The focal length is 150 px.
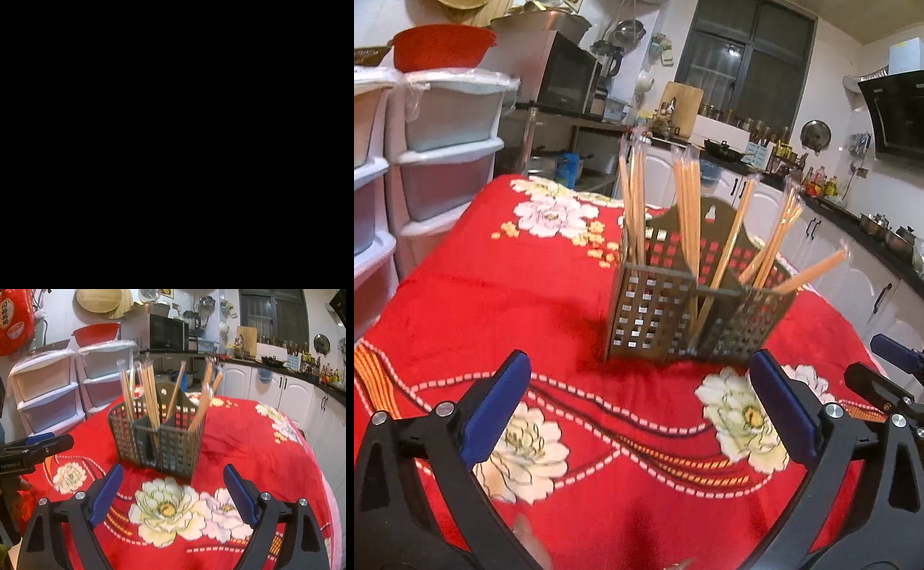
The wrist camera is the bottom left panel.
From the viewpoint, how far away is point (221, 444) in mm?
340

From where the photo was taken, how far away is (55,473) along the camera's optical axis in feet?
0.834

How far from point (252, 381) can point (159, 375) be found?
1180 mm

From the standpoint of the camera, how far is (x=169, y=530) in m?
0.177

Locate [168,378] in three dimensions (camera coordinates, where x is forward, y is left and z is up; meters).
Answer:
(1.010, 0.032, 0.368)

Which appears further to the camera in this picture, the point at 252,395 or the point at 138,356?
the point at 252,395

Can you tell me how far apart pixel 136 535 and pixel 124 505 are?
0.193ft

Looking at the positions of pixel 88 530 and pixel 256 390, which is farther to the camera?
pixel 256 390

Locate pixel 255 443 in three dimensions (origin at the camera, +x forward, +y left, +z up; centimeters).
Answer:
(33.5, -21.3, -3.7)

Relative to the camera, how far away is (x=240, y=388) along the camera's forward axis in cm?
161.5

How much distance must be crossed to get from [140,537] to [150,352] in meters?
0.928

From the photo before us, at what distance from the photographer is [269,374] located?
1258mm

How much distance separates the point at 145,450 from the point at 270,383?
1683 millimetres

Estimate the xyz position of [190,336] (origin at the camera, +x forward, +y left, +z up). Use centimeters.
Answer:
(110.1, -15.1, 81.9)

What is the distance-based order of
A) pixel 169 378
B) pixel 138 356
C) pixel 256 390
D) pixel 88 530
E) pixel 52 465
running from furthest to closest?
pixel 256 390 > pixel 169 378 > pixel 138 356 > pixel 52 465 > pixel 88 530

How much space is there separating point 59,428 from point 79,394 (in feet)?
0.674

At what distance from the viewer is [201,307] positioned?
4.905 feet

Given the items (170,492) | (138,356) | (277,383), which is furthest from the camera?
(277,383)

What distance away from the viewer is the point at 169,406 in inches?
10.88

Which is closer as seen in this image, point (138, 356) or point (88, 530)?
point (88, 530)

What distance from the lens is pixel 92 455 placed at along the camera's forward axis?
0.317m

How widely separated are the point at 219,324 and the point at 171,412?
2.050 metres

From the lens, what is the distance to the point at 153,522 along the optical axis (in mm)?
186
